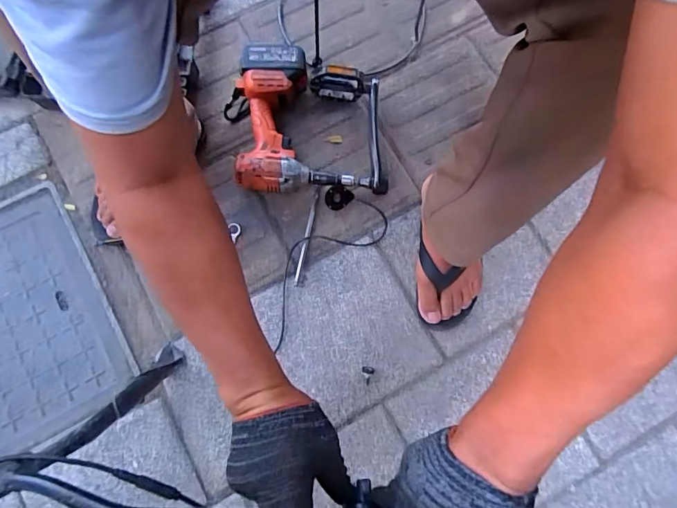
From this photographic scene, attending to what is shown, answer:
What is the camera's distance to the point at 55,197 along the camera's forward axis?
777mm

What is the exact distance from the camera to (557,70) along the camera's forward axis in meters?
0.383

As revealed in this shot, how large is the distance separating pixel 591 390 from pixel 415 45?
0.742 metres

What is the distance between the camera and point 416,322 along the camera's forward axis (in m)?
0.721

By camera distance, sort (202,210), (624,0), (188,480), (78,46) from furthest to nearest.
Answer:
1. (188,480)
2. (202,210)
3. (624,0)
4. (78,46)

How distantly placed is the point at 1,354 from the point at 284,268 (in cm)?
48.6

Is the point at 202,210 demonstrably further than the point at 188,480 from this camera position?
No

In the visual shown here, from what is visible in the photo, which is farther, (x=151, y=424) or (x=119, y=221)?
(x=151, y=424)

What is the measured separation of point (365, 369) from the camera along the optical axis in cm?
69.8

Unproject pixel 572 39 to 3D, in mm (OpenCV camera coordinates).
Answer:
(190, -174, 355)

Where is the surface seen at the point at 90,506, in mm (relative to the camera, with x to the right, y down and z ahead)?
(-229, 233, 404)

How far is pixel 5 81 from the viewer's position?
29.33 inches

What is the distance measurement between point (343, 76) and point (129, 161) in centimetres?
47.2

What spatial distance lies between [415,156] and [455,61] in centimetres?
21.0

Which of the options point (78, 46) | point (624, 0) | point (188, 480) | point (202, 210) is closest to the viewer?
point (78, 46)

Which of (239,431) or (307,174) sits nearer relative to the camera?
(239,431)

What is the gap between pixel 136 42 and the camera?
285 mm

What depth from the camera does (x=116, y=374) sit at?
71.7 centimetres

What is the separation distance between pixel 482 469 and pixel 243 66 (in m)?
0.687

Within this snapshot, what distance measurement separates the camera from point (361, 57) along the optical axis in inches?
32.61

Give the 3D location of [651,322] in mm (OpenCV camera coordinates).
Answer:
(158, 35, 220)

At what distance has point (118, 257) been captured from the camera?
0.755 meters

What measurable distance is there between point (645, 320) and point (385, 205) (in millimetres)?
550
